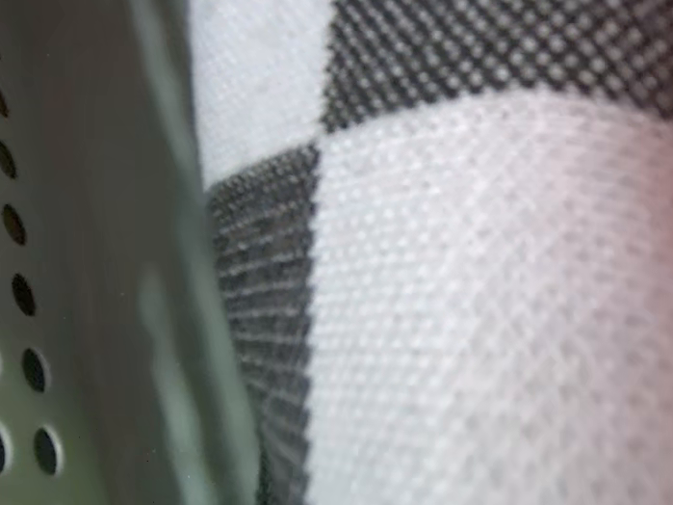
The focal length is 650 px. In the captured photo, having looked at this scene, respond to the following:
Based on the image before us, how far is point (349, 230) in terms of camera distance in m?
0.064

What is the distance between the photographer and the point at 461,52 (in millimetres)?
60

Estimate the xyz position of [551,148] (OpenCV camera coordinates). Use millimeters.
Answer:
(19, -9, 55)

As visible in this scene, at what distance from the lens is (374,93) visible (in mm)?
65

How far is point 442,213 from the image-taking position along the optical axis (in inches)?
2.28

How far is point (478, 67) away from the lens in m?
0.059

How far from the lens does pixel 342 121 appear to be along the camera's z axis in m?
0.067

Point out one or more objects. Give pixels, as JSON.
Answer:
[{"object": "scarf", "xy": [500, 329]}]

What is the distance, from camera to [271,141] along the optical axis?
0.073 m

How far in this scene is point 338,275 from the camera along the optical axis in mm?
64

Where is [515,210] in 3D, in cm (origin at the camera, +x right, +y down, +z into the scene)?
(1.6, -0.3, 5.5)
